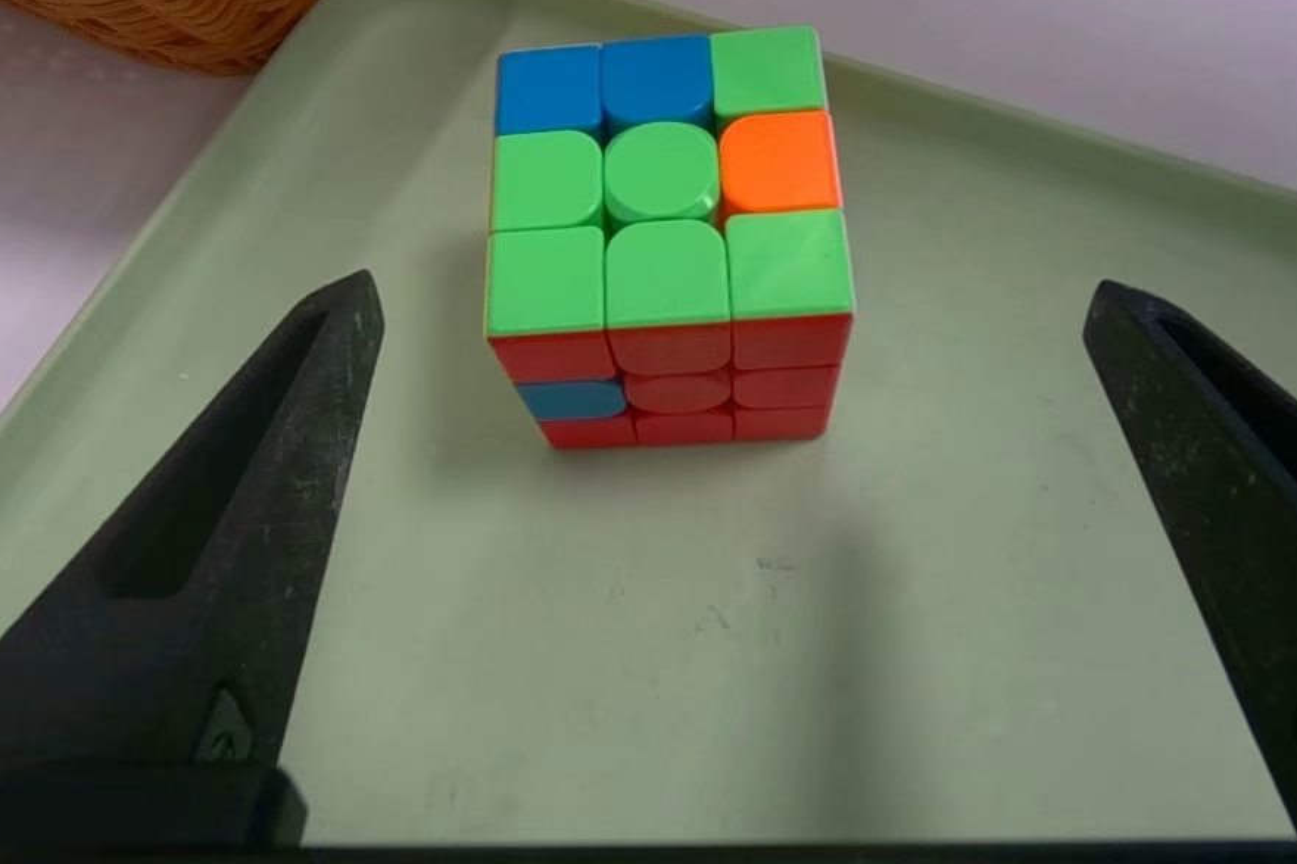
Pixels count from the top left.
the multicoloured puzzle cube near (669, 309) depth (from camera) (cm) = 14
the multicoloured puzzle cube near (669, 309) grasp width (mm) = 55
